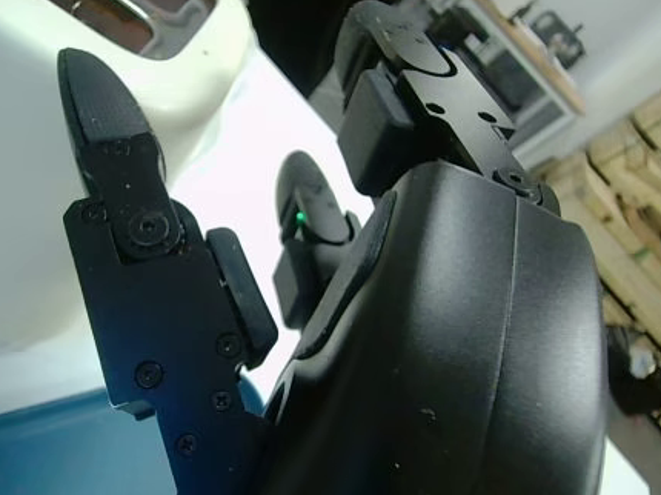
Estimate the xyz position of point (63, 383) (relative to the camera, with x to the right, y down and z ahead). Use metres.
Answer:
(-0.134, 0.068, 0.215)

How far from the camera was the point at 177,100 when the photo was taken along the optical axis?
122mm

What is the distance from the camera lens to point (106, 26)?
0.124 metres

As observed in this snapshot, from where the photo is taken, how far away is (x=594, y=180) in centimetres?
261.0

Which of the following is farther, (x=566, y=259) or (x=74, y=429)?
(x=74, y=429)

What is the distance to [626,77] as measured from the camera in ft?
10.135

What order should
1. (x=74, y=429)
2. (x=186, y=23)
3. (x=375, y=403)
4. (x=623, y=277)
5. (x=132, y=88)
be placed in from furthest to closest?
(x=623, y=277) > (x=74, y=429) > (x=186, y=23) > (x=132, y=88) > (x=375, y=403)

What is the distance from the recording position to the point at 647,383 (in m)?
2.690

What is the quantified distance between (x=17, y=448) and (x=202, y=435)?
176mm

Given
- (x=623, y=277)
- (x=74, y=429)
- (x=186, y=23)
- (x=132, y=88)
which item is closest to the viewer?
(x=132, y=88)

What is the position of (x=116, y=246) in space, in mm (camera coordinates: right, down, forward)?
(-35, 0, 72)

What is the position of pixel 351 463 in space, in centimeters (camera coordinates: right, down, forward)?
(0.2, 2.5, 5.2)

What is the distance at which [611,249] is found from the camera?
2.714 meters

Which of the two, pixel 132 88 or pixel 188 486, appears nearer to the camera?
pixel 188 486

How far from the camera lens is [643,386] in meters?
2.695

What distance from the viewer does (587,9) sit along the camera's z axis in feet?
10.184

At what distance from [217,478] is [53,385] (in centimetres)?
19.7

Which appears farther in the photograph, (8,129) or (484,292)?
(8,129)

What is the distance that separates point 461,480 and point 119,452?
0.208m

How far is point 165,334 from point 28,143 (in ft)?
0.298

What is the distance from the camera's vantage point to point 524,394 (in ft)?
0.193

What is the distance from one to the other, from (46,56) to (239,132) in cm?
32.1
